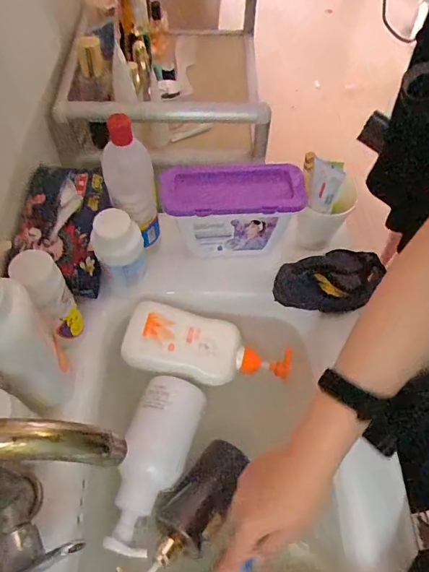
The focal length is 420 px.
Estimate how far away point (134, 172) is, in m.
0.50
